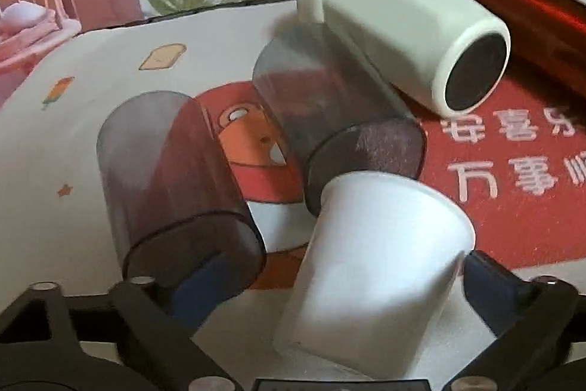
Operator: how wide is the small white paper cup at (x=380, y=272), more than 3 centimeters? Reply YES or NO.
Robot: YES
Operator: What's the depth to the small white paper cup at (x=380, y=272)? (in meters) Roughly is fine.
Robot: About 0.14 meters from the camera.
